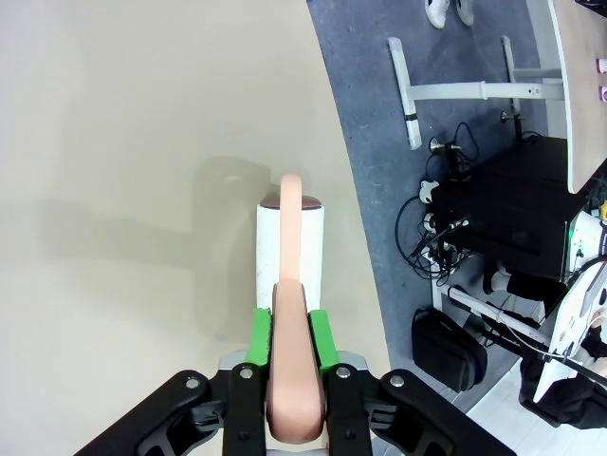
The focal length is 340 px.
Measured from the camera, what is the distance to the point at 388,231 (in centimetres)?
145.4

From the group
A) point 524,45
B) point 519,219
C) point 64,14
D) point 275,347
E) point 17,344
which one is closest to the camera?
point 275,347

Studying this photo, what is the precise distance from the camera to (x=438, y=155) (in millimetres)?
1497

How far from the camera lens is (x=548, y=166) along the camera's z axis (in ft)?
3.97

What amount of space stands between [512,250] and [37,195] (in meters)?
1.34

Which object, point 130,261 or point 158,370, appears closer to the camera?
point 130,261

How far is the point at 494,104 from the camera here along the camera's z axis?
1643 millimetres

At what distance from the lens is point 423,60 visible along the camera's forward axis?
1.34 m

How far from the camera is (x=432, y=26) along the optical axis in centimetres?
133.0

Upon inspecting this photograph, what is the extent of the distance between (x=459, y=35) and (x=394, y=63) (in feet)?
1.76

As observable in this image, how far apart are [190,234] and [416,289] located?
1564 millimetres

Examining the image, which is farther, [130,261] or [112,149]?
[130,261]

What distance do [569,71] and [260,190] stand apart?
0.98 m

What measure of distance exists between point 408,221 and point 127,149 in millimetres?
1420

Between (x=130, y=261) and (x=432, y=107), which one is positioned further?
(x=432, y=107)

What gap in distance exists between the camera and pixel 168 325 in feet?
0.78

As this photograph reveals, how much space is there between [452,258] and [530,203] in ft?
1.97

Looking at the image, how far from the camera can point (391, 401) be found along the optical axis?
9.4 centimetres

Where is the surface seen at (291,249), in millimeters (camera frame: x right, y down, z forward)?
(-6, 7, 160)

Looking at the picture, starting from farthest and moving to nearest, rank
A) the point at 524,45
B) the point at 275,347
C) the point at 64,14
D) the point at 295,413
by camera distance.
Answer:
the point at 524,45 → the point at 64,14 → the point at 275,347 → the point at 295,413

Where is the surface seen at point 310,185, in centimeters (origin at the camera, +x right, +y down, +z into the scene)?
(0.5, -3.8, 26.8)

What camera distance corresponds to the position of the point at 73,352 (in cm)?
20.5

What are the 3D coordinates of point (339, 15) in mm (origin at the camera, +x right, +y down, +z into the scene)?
(131, -822, 1120)
